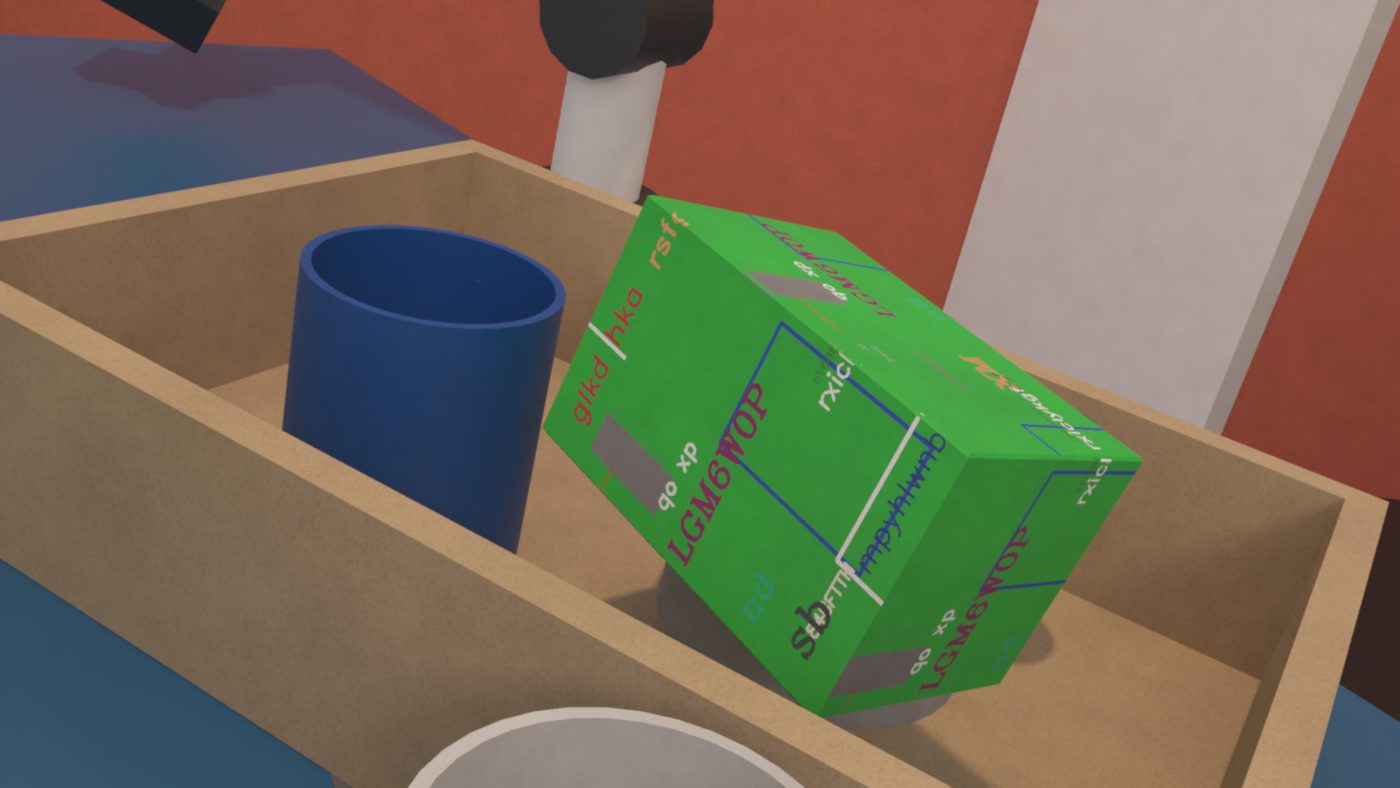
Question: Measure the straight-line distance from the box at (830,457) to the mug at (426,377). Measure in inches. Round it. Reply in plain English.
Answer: Close to 5 inches.

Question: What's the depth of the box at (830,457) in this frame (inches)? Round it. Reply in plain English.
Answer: Its depth is about 12 inches.

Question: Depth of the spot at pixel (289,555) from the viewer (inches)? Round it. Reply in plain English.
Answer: Roughly 13 inches.

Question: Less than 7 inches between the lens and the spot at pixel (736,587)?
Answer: Nope.

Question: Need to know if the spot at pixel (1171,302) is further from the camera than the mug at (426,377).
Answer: Yep.

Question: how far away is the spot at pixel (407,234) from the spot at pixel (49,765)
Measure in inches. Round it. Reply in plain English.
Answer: About 7 inches.

